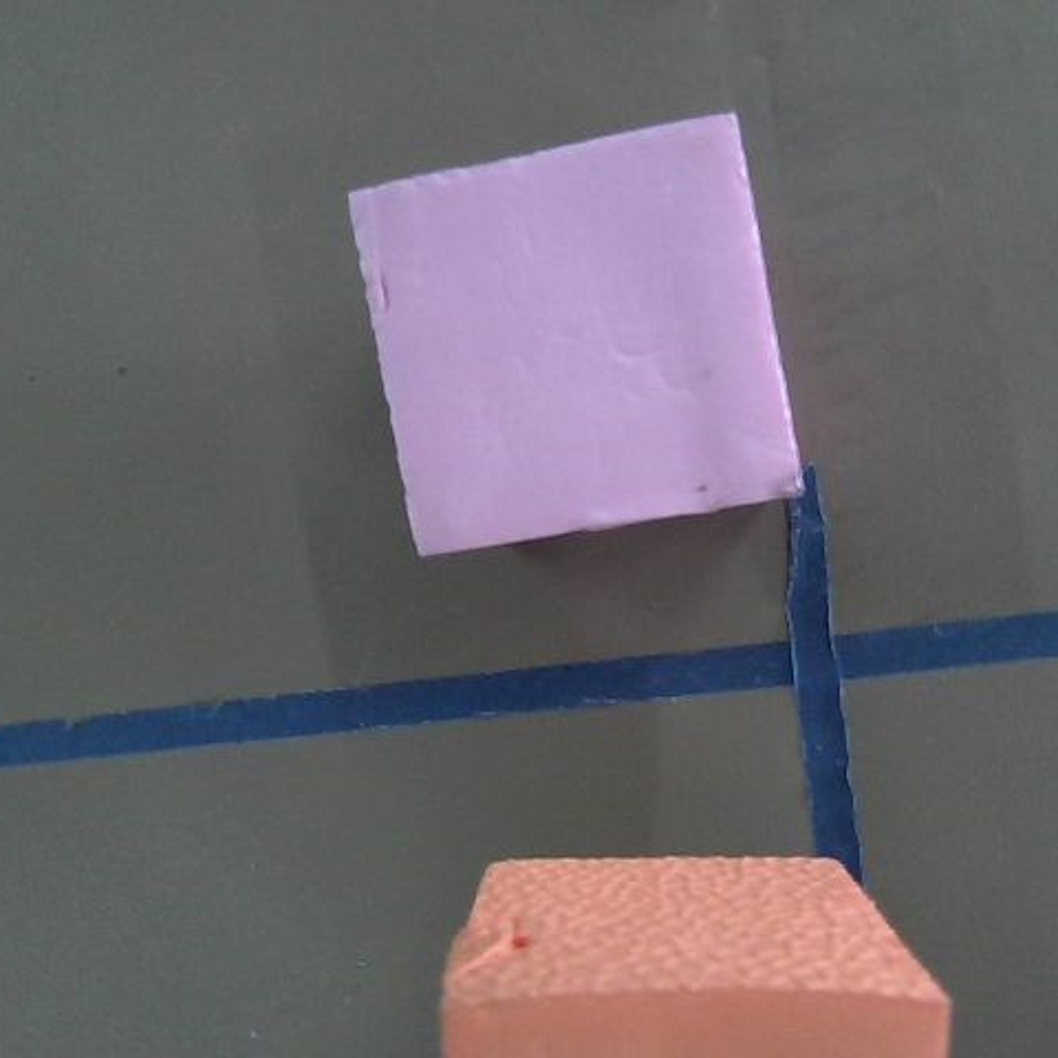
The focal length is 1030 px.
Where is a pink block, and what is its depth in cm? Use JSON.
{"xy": [569, 331], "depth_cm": 15.9}
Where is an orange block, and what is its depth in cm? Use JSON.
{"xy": [693, 959], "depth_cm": 9.9}
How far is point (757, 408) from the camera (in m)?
0.157
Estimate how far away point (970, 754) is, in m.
0.215
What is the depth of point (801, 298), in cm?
21.4
